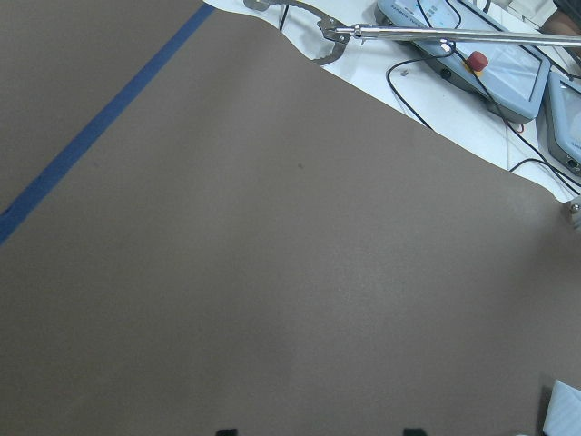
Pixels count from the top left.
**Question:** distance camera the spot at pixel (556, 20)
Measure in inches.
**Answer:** About 42.5 in

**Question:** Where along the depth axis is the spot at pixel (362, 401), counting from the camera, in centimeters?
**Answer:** About 22.4 cm

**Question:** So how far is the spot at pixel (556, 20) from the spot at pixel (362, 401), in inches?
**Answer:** About 48.5 in

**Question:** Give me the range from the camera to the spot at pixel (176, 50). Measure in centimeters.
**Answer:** About 30.6 cm

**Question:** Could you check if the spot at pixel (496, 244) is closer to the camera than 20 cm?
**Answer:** No

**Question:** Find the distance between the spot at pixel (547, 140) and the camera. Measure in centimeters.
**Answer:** About 66.7 cm

